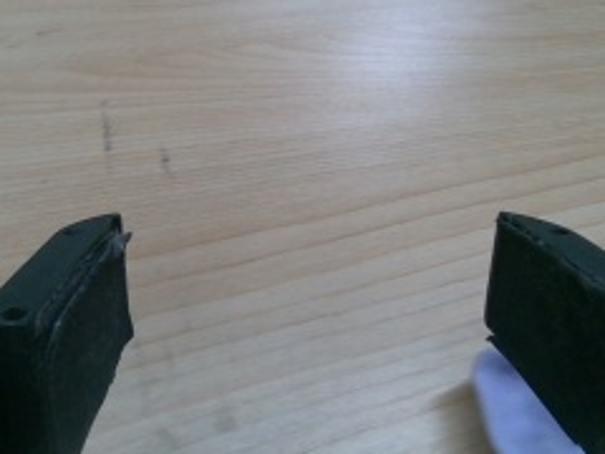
Q: what depth is the spot at pixel (137,218) at
Answer in inches. No need to be exact.
A: 7
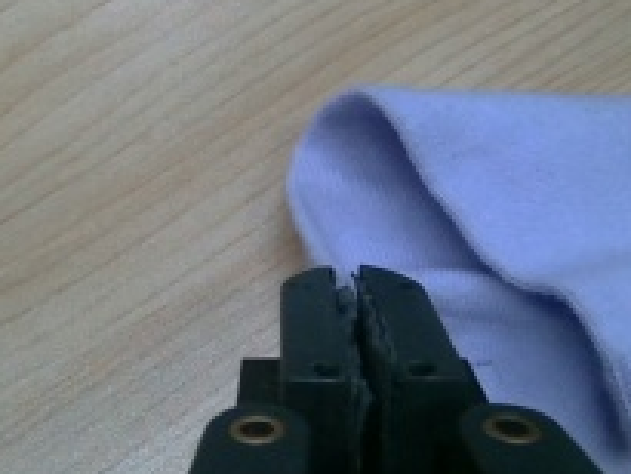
Q: what depth is the spot at pixel (592,235) at
Answer in inches. No need to be exact.
A: 5
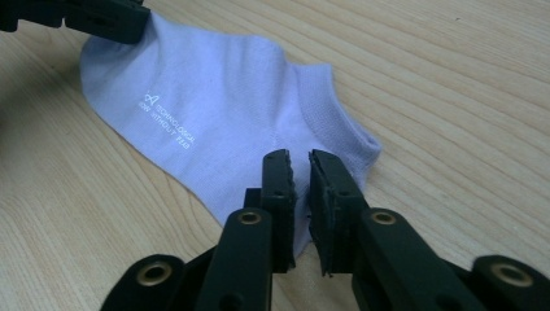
Q: what depth is the spot at pixel (134,139) at
Answer in inches. No need to be exact.
A: 6
